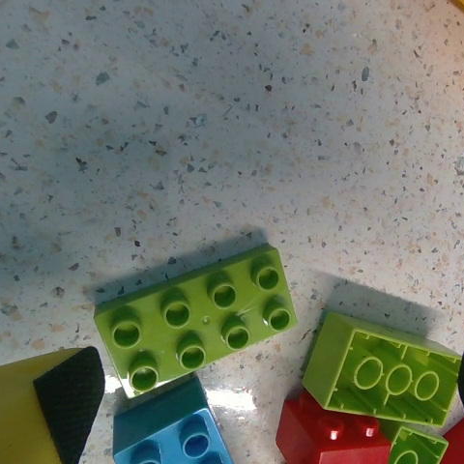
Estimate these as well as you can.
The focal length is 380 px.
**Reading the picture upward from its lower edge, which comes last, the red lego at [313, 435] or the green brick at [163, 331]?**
the green brick

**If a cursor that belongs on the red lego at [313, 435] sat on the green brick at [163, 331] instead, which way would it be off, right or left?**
left

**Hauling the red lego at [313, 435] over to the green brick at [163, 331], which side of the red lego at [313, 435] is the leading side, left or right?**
left

